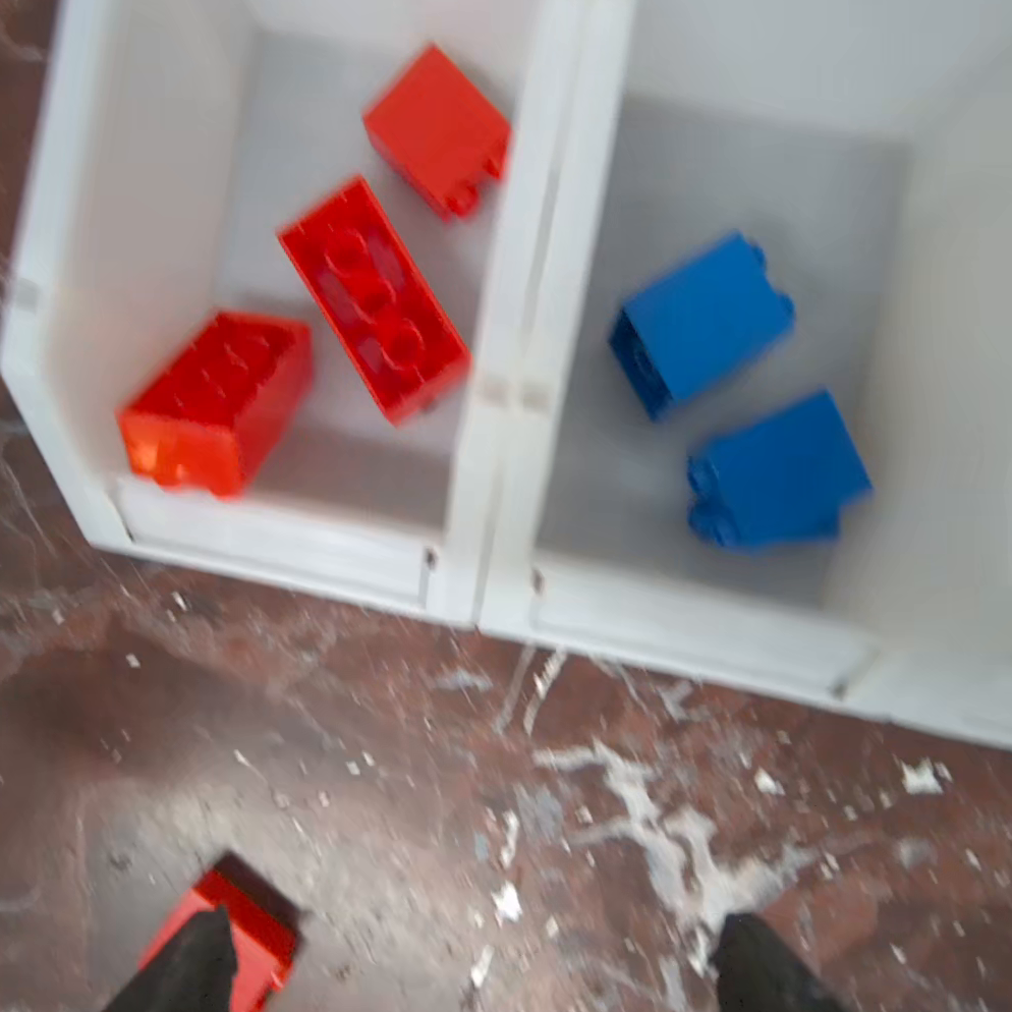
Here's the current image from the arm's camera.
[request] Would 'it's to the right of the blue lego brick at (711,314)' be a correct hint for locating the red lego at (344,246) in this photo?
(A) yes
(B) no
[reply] (B)
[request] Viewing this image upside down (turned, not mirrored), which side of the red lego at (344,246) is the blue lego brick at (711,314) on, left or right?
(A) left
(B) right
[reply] (A)
